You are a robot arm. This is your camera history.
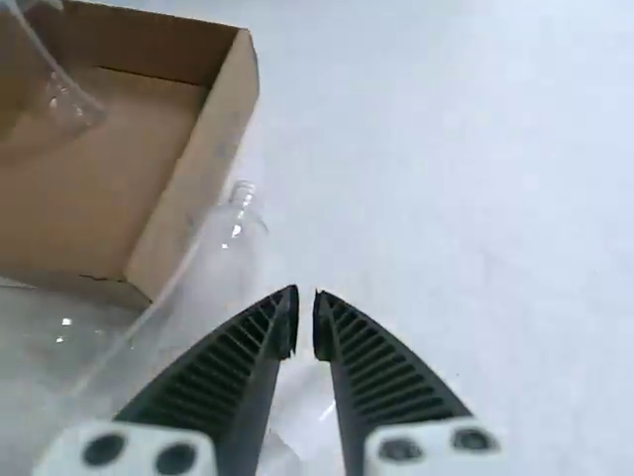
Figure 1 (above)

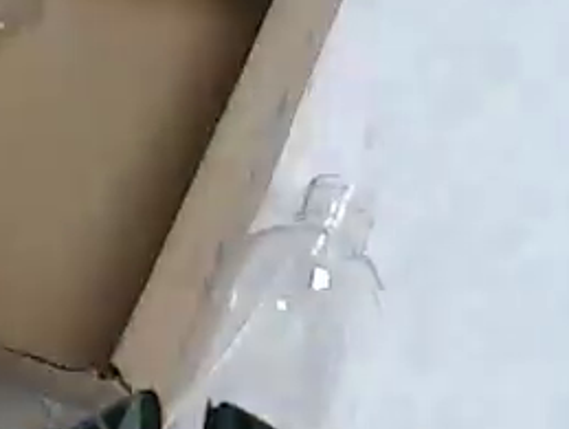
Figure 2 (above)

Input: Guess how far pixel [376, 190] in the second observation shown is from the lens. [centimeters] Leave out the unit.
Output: 27.7
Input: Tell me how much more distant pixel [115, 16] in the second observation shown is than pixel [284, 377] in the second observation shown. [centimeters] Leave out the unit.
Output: 4.9
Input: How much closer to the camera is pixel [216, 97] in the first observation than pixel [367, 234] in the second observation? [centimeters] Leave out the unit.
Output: 5.1
